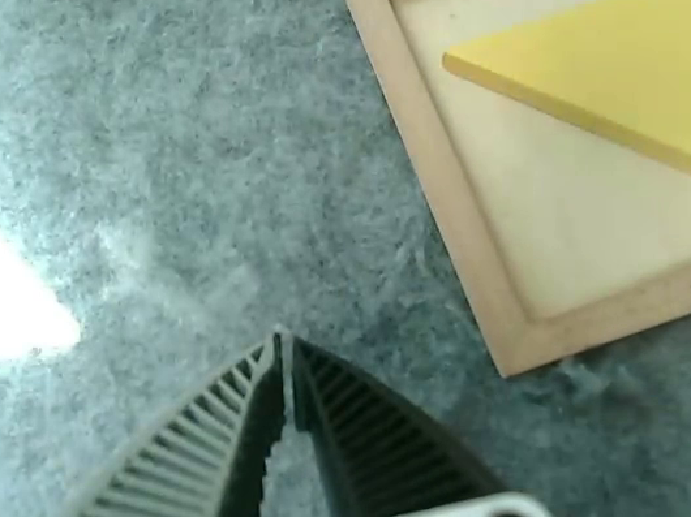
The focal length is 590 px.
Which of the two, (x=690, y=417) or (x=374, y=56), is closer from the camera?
(x=690, y=417)

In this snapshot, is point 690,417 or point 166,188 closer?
point 690,417

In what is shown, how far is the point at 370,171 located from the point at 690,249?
81mm

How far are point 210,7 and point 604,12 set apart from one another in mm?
113

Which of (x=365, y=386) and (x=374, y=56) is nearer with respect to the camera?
(x=365, y=386)

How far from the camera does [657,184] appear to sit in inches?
5.81

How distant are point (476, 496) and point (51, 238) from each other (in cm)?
14.2

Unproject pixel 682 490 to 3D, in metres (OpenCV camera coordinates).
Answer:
(0.075, 0.052, 0.133)

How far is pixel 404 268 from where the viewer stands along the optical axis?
0.153m

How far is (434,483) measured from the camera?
0.082m

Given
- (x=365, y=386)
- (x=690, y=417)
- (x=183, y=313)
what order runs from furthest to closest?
(x=183, y=313) > (x=690, y=417) > (x=365, y=386)

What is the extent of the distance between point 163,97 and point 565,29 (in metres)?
0.115

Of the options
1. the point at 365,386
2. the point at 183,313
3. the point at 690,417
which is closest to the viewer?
the point at 365,386

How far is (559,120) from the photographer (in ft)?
0.509

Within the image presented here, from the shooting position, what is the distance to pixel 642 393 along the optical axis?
0.138m

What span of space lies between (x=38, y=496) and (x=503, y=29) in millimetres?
176

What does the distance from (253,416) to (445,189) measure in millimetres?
82

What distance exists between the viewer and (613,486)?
0.134m

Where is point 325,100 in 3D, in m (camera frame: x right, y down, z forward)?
(-0.006, -0.045, 0.169)

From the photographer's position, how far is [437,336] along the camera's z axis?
0.148 metres

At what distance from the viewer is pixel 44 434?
6.13 inches

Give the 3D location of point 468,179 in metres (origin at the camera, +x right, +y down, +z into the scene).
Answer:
(0.032, -0.021, 0.154)

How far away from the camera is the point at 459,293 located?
0.150 meters
